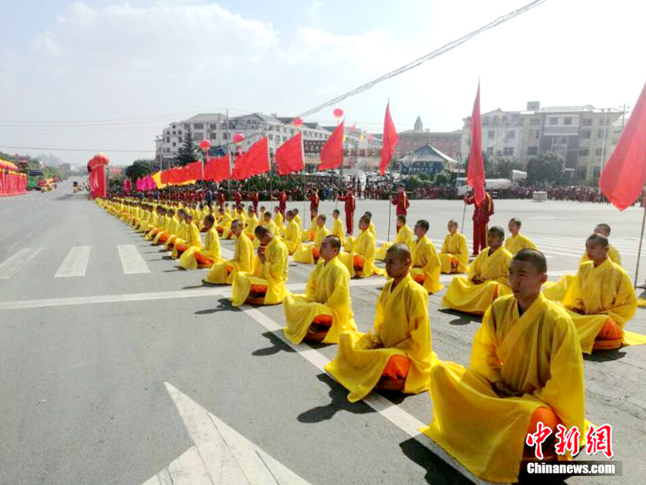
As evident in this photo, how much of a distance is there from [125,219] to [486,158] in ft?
198

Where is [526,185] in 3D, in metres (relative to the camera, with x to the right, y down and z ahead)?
(27.83, -7.79, 64.60)

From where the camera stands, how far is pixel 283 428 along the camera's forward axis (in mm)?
3920

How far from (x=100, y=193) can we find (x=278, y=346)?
5441 centimetres

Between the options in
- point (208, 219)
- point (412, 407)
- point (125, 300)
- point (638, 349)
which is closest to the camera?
point (412, 407)

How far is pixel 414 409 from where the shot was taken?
4312 mm

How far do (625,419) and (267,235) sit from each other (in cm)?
512

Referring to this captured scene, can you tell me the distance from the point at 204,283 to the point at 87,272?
10.4 ft

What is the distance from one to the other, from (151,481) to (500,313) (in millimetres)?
2733

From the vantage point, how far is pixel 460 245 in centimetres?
1117

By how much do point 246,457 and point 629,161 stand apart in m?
6.96

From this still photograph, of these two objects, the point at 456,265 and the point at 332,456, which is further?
the point at 456,265

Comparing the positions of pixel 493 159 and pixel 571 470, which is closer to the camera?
pixel 571 470

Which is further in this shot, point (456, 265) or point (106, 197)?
point (106, 197)

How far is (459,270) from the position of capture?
36.5ft

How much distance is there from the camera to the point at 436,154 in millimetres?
60675

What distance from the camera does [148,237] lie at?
17.7m

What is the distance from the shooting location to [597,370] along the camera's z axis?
5.24 meters

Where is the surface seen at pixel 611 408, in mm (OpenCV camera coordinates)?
(2631, 1513, 4318)

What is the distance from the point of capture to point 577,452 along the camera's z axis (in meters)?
3.24

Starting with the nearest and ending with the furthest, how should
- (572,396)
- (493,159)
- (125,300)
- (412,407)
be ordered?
(572,396)
(412,407)
(125,300)
(493,159)

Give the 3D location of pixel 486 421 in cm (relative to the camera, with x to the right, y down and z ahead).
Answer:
(114, 125, 331)

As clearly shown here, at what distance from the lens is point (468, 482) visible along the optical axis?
321cm
